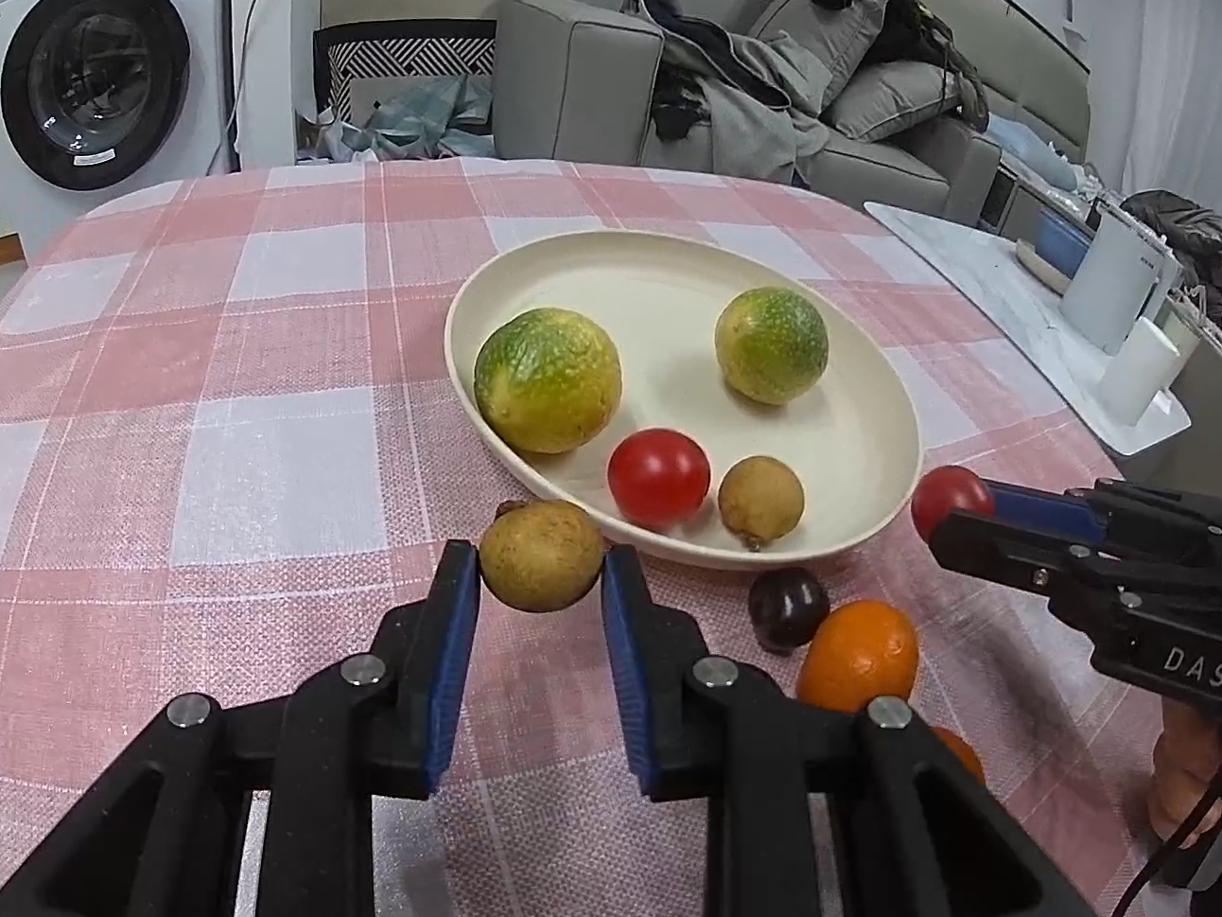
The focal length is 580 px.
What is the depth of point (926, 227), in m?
0.80
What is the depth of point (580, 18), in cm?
86.1
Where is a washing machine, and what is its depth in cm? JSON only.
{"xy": [100, 67], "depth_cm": 89.2}
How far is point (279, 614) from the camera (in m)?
0.15
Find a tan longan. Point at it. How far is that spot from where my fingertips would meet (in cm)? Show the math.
Where the fingertips would meet: at (537, 559), depth: about 13.1 cm
Tan longan: at (541, 556), depth: about 11.0 cm
Forward = object depth - fingertip depth = 11.0 - 13.1 = -2.1 cm
Right of the fingertips: about 0.1 cm
Down from the fingertips: about -0.6 cm
Total distance = sqrt(forward^2 + right^2 + down^2) = sqrt((-2.1)^2 + 0.1^2 + (-0.6)^2) = 2.2 cm
